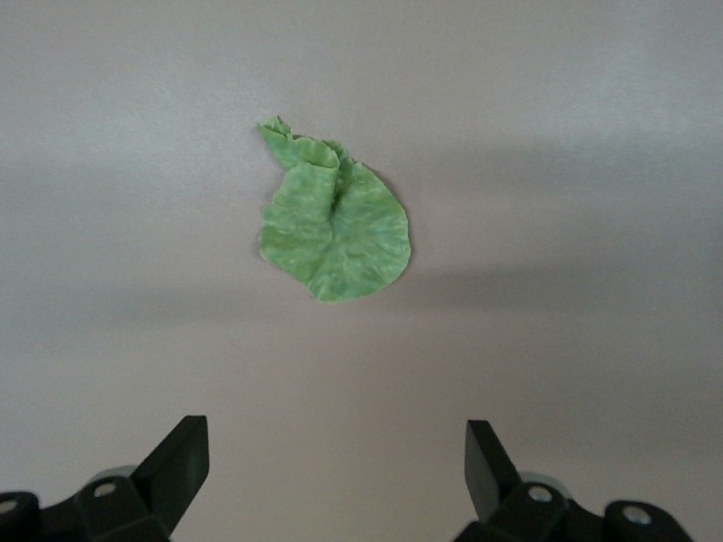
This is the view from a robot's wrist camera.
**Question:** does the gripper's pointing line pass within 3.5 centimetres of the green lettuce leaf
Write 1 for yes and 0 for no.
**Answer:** 0

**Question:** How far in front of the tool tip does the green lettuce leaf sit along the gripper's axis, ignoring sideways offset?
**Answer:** approximately 17.9 centimetres

